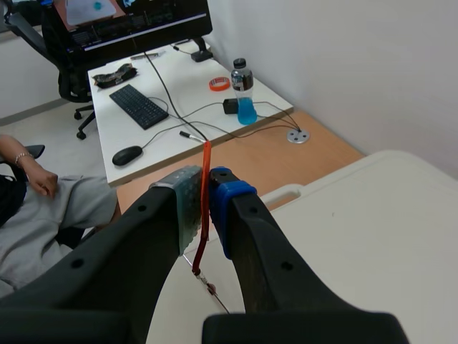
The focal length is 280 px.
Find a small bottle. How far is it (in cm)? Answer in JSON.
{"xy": [242, 74], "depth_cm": 87.2}
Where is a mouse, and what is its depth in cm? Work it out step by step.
Location: (126, 155)
Endpoints: (113, 162), (141, 148)
Span in pixels = sqrt((141 - 113)^2 + (162 - 148)^2) = 31 px
Real span ≈ 10.4 cm
Depth = focal length * real span / span in pixels = 280 * 10.4 / 31 = 93.9 cm
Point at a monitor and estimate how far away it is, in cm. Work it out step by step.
Location: (99, 32)
Endpoints: (55, 34), (205, 34)
Span in pixels = 205 - 55 = 150 px
Real span ≈ 59.4 cm
Depth = focal length * real span / span in pixels = 280 * 59.4 / 150 = 110.9 cm
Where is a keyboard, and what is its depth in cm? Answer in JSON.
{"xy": [144, 111], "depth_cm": 116.1}
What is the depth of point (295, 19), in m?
0.84
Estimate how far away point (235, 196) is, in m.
0.10
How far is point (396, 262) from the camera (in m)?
0.36
